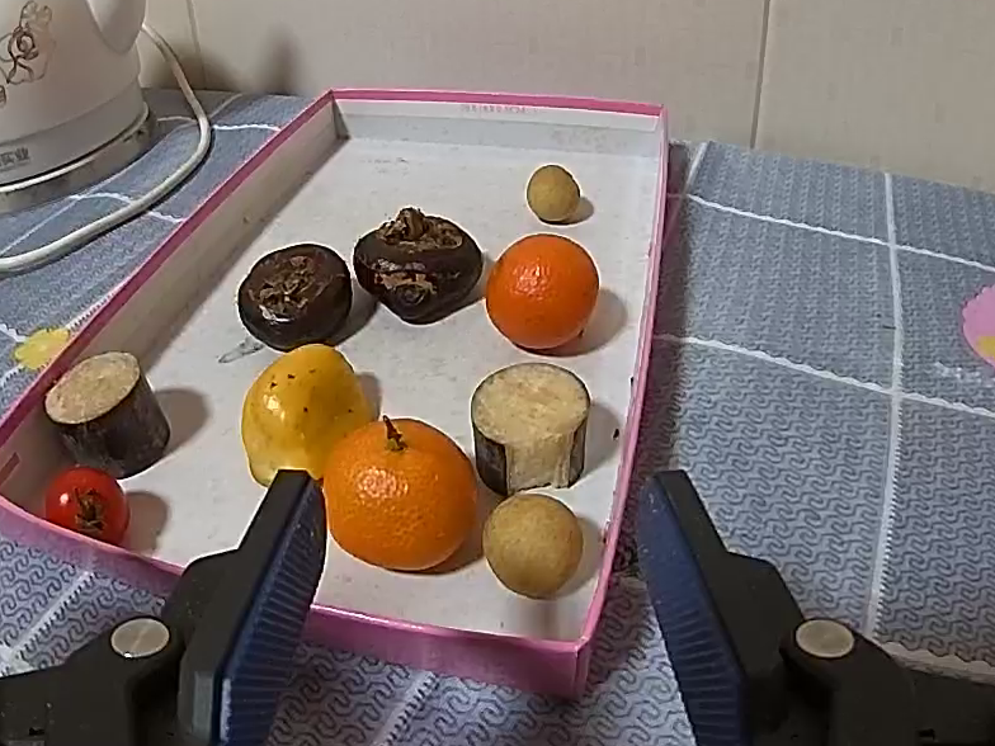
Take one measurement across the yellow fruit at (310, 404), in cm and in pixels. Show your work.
Real size ≈ 4.5 cm
Endpoints: (249, 470), (349, 363)
Size in the image = √((349 - 249)² + (470 - 363)²) = 146 px
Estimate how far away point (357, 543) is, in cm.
19.5
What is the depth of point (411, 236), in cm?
29.8
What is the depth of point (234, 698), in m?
0.070
